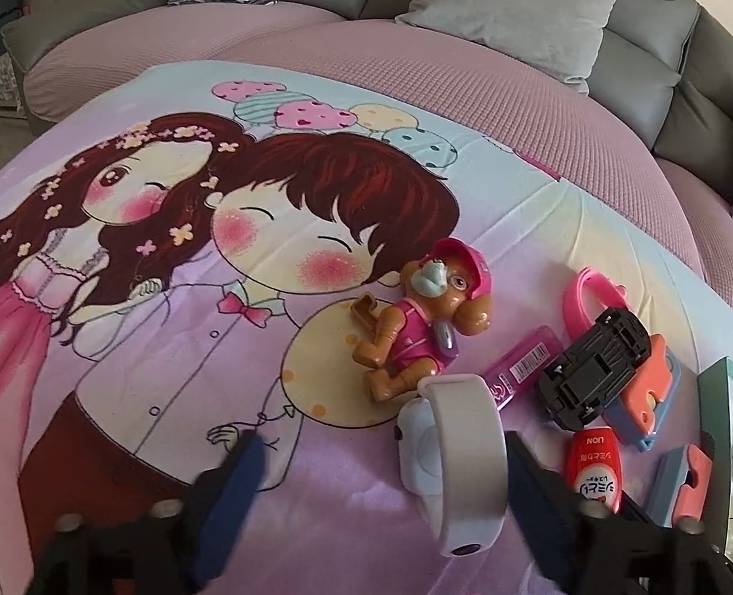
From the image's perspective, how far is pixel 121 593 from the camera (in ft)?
0.26

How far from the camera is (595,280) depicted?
19.9 cm

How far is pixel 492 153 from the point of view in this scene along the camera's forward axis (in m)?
0.28

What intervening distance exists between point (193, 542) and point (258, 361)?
92mm

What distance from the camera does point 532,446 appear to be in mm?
142

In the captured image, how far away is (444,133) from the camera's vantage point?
28.4cm

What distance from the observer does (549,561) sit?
6.2cm

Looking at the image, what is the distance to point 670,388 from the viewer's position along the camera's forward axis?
0.503ft

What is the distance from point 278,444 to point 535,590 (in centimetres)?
12.4

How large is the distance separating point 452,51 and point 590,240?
441 millimetres

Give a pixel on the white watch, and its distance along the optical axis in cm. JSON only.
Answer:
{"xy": [452, 460], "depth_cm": 8.9}

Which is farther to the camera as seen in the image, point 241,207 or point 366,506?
point 241,207

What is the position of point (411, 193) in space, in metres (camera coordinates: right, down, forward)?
(0.027, -0.064, 0.219)

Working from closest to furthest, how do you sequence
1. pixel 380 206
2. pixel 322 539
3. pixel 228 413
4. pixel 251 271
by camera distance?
pixel 322 539 → pixel 228 413 → pixel 251 271 → pixel 380 206

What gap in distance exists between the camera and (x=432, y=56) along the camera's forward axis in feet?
1.49

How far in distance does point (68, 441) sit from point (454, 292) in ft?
0.58

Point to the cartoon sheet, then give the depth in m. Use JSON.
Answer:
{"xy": [110, 347], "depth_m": 0.135}

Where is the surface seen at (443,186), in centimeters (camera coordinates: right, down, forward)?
(5.0, -7.4, 23.0)

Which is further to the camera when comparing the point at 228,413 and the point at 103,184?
the point at 103,184
